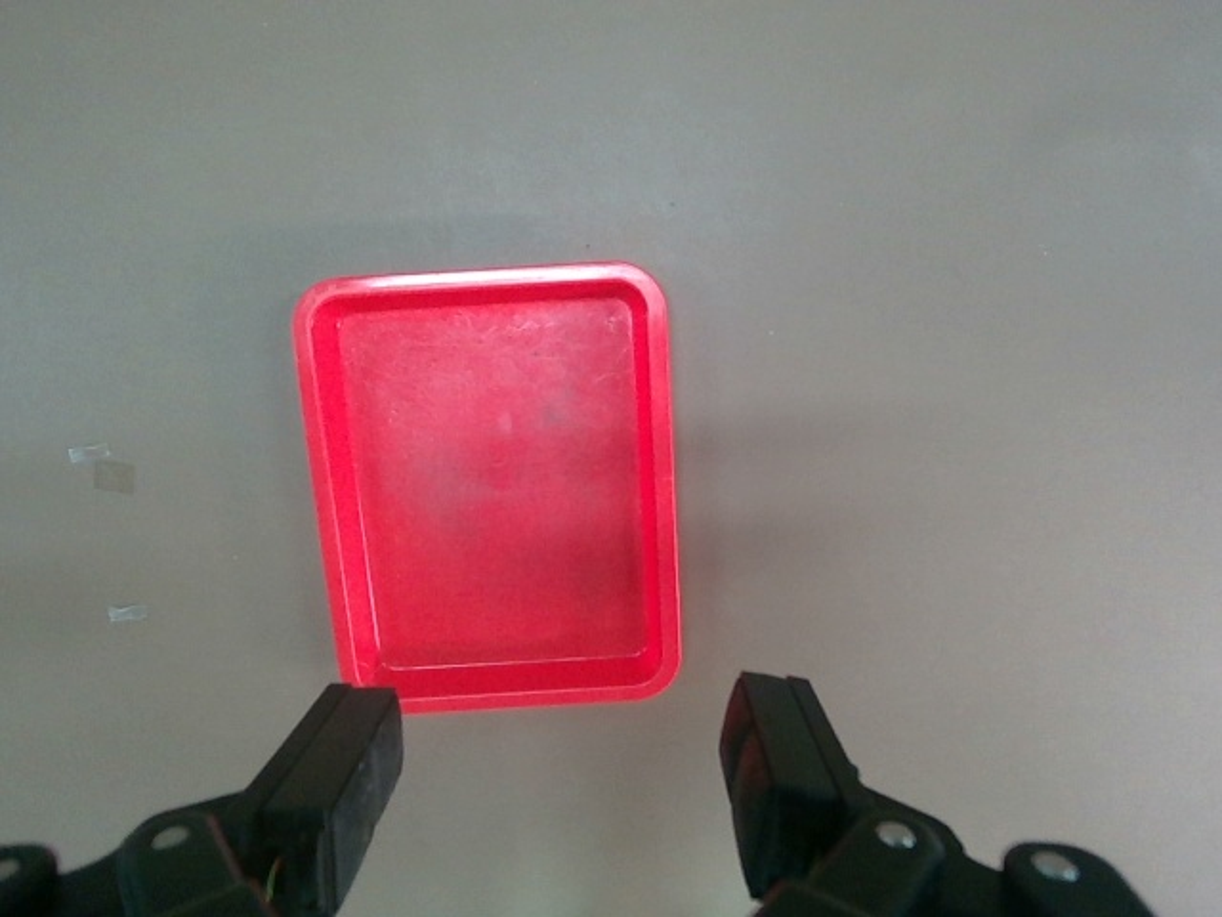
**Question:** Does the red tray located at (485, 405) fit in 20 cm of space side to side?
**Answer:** No.

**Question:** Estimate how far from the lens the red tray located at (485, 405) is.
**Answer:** About 56.1 cm.

